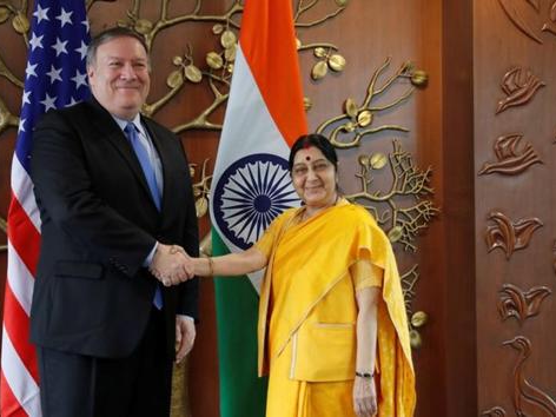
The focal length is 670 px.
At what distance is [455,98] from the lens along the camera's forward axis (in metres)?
2.77

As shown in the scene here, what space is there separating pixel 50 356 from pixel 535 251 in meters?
1.86

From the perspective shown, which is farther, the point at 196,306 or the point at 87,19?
the point at 87,19

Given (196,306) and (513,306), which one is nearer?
(196,306)

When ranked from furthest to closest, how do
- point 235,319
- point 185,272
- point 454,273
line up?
point 454,273, point 235,319, point 185,272

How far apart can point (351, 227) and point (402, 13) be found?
1.37 metres

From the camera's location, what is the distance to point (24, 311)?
2.14 meters

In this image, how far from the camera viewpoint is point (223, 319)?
234cm

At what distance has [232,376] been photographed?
233 centimetres

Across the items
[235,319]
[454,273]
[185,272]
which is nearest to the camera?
[185,272]

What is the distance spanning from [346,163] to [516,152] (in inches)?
26.3

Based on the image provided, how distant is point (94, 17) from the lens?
2.62 meters

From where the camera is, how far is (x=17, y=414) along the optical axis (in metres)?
2.12

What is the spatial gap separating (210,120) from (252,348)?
0.95 m

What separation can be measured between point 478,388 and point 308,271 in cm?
114

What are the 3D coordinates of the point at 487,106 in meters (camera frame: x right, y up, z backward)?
(0.81, 0.39, -2.61)

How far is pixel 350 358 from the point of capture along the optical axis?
74.4 inches

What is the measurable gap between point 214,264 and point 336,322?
1.28 feet

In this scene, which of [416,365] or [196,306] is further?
[416,365]

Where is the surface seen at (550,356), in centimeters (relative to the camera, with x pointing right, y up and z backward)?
(107, -58, -264)

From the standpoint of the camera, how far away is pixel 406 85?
114 inches

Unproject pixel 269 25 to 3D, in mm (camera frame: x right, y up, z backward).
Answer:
(-32, 658, -2410)

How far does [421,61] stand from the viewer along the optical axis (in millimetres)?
2904
